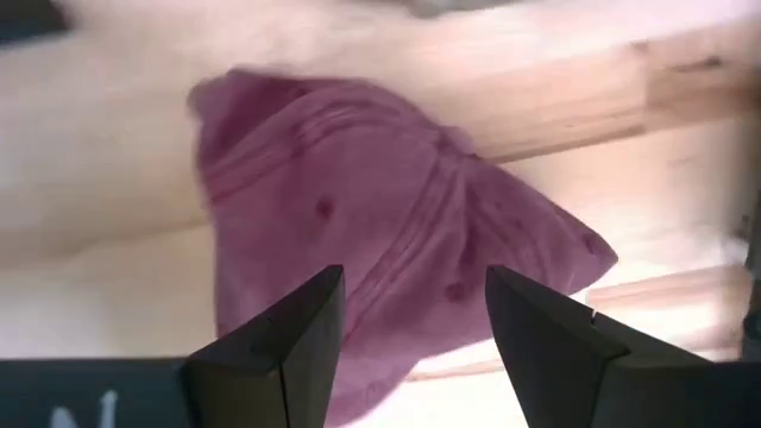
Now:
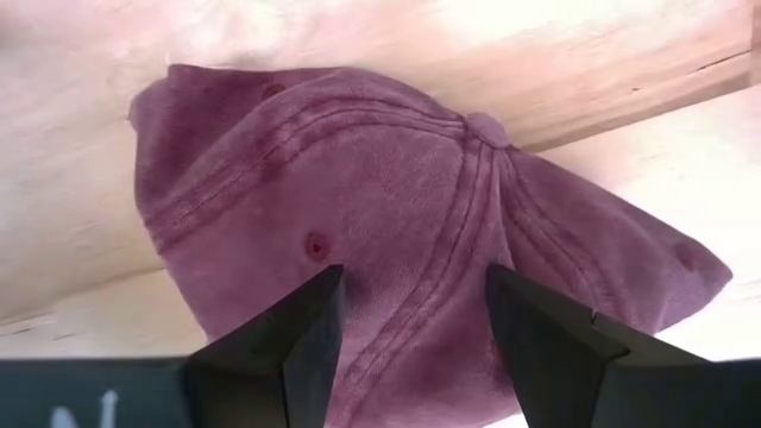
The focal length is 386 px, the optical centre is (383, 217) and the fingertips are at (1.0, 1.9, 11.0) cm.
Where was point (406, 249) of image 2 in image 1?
[387, 216]
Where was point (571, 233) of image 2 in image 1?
[517, 221]
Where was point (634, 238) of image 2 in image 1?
[559, 228]
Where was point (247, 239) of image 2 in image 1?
[275, 198]
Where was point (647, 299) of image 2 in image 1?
[563, 270]
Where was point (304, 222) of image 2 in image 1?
[318, 190]
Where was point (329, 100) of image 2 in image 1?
[345, 103]
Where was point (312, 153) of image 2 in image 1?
[328, 141]
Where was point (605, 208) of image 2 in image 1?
[541, 206]
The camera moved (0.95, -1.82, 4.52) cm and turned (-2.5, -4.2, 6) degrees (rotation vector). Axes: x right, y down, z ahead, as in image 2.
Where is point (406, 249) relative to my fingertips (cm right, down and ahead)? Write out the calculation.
Same point in image 1: (387, 216)
Lens distortion: small
Corrected for the turn = (387, 216) rotated by (2.5, 4.2, -6) degrees = (414, 197)
Parallax in y = 197 − 249 = -52 px
Pixels from centre = 197 − 217 = -20 px
Depth = (focal length × move down − pixels from centre × move ahead) ÷ parallax = (386 × (-1.82) − (-20) × 4.52) ÷ (-52) = (-702.52 − (-90.4)) ÷ (-52) = -612.12 ÷ (-52) = 11.8 cm
Right of the camera = (x − centre x) × depth ÷ focal length = (406 − 383) × 11.8 ÷ 386 = 0.7 cm
Down from the camera = (y − centre y) × depth ÷ focal length = (249 − 217) × 11.8 ÷ 386 = 1.0 cm
Offset = (right, down, depth) − fingertips = (0.7, 1.0, 11.8) − (1.0, 1.9, 11.0) = (-0.3, -0.9, 0.8) cm
Between the fingers? maybe
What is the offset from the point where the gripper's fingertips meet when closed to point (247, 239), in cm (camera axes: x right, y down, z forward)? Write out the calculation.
Same point in image 1: (275, 198)
Lens distortion: small
Corrected for the turn = (275, 198) rotated by (2.5, 4.2, -6) degrees = (302, 191)
Parallax in x = 302 − 247 = 55 px
Pixels from centre = 302 − 383 = -81 px
Depth = (focal length × move right − pixels from centre × move ahead) ÷ parallax = (386 × 0.95 − (-81) × 4.52) ÷ 55 = (366.7 − (-366.12)) ÷ 55 = 732.82 ÷ 55 = 13.3 cm
Right of the camera = (x − centre x) × depth ÷ focal length = (247 − 383) × 13.3 ÷ 386 = -4.7 cm
Down from the camera = (y − centre y) × depth ÷ focal length = (239 − 217) × 13.3 ÷ 386 = 0.8 cm
Offset = (right, down, depth) − fingertips = (-4.7, 0.8, 13.3) − (1.0, 1.9, 11.0) = (-5.7, -1.1, 2.3) cm
Between the fingers? no
